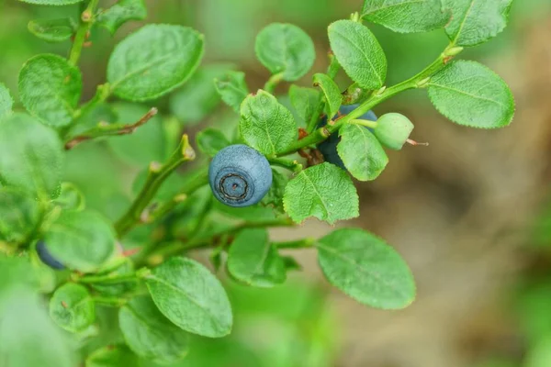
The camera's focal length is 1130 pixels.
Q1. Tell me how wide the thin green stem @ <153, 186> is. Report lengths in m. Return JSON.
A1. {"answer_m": 0.002}

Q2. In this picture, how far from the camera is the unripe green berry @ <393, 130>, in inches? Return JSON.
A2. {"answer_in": 5.1}

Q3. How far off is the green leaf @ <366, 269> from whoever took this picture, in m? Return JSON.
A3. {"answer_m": 0.156}

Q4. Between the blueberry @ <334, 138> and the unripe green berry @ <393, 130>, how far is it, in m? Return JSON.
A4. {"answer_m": 0.010}

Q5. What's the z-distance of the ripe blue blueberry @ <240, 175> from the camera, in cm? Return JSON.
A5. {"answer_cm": 13.1}

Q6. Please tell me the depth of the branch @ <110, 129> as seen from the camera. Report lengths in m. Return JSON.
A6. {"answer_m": 0.153}

